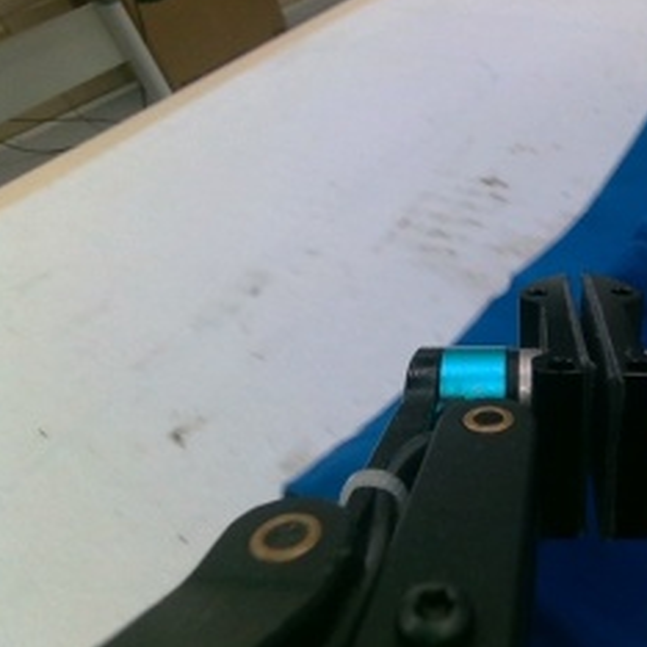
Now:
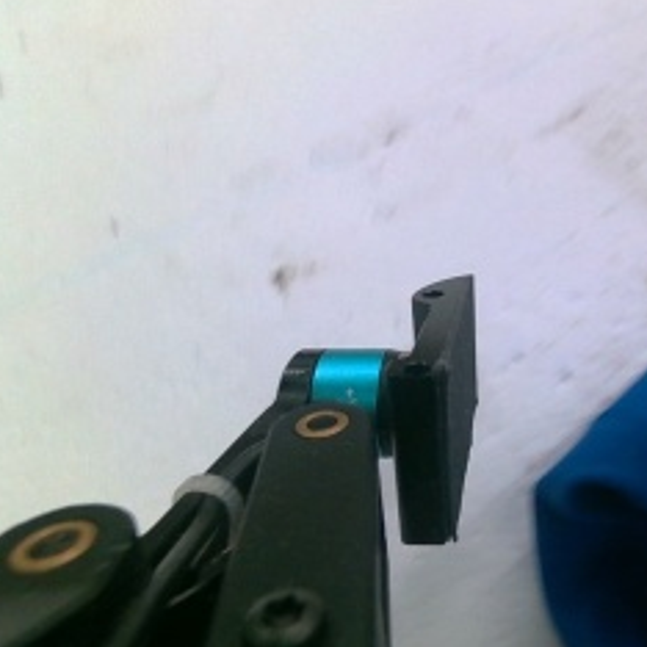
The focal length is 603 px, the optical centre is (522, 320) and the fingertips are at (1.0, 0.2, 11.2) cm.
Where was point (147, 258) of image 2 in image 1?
[72, 451]
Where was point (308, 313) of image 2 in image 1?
[202, 458]
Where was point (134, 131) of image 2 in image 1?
[49, 348]
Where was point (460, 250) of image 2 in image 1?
[321, 369]
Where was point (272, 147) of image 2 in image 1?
[161, 328]
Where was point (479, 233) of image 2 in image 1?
[336, 350]
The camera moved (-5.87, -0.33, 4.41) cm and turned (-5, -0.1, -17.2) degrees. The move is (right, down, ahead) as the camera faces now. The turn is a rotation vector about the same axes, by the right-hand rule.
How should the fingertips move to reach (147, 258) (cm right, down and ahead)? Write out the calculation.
In image 1: (72, 451)
Lens distortion: small
Without the rotation = (72, 451) rotated by (5, 0.1, 17.2) degrees = (65, 260)
Parallax in x = 65 - 147 = -82 px
Pixels from centre = 65 - 522 = -457 px
Depth = (focal length · move right - pixels from centre · move ahead) / parallax = (603 · (-5.87) - (-457) · 4.41) / (-82) = (-3539.61 - (-2015.37)) / (-82) = -1524.24 / (-82) = 18.6 cm
Right of the camera = (x - centre x) · depth / focal length = (147 - 522) · 18.6 / 603 = -11.6 cm
Down from the camera = (y - centre y) · depth / focal length = (258 - 320) · 18.6 / 603 = -1.9 cm
From the fingertips = (right, down, depth) - fingertips = (-11.6, -1.9, 18.6) - (1.0, 0.2, 11.2) = (-12.6, -2.1, 7.4) cm
Between the fingers? no
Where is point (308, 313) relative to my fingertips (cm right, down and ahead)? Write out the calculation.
In image 1: (202, 458)
Lens distortion: small
Without the rotation = (202, 458) rotated by (5, 0.1, 17.2) degrees = (188, 305)
Parallax in x = 188 - 308 = -120 px
Pixels from centre = 188 - 522 = -334 px
Depth = (focal length · move right - pixels from centre · move ahead) / parallax = (603 · (-5.87) - (-334) · 4.41) / (-120) = (-3539.61 - (-1472.94)) / (-120) = -2066.67 / (-120) = 17.2 cm
Right of the camera = (x - centre x) · depth / focal length = (308 - 522) · 17.2 / 603 = -6.1 cm
Down from the camera = (y - centre y) · depth / focal length = (313 - 320) · 17.2 / 603 = -0.2 cm
From the fingertips = (right, down, depth) - fingertips = (-6.1, -0.2, 17.2) - (1.0, 0.2, 11.2) = (-7.1, -0.4, 6.0) cm
Between the fingers? no
